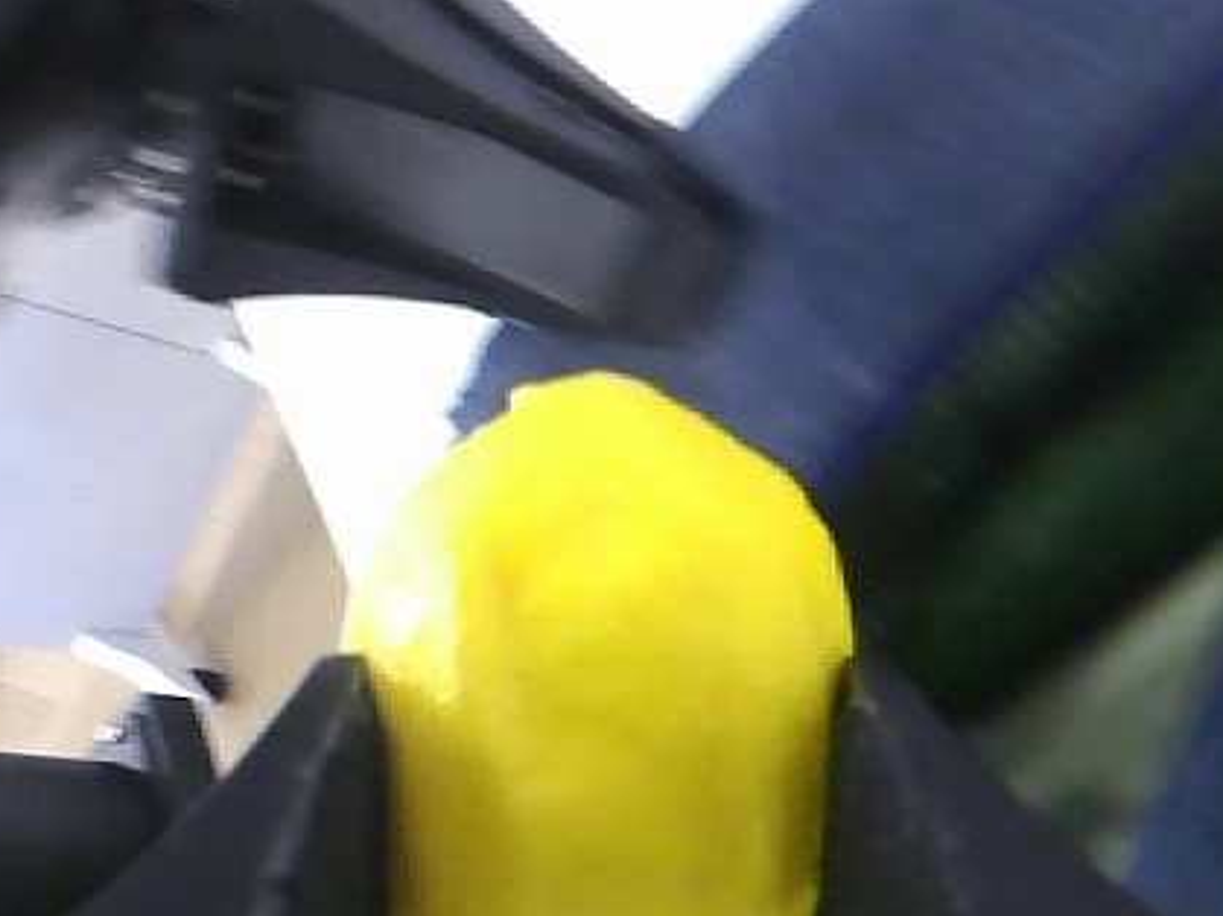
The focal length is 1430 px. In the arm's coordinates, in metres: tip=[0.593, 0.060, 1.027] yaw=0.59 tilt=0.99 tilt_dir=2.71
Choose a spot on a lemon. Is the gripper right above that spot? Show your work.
Lemon: pixel (602, 634)
Spot straight below the gripper: (600, 752)
Offset right in the image ≈ 0.012 m
Offset up in the image ≈ 0.006 m
Image right, in the arm's axes = (cos(yaw), sin(yaw)) = (cos(0.59), sin(0.59)) = (0.831, 0.556)
Image up, in the arm's axes = (-sin(yaw), cos(yaw)) = (-0.556, 0.831)
Move = offset right × image right + offset up × image up = 0.012 × (0.831, 0.556) + 0.006 × (-0.556, 0.831) = (0.007, 0.012) m
New position = tip + move = (0.593, 0.060) + (0.007, 0.012) = (0.600, 0.072) m
Length of the move = √(0.007² + 0.012²) = 0.014 m
Lined up (within 0.02 m)? 0.014 < 0.02, so yes
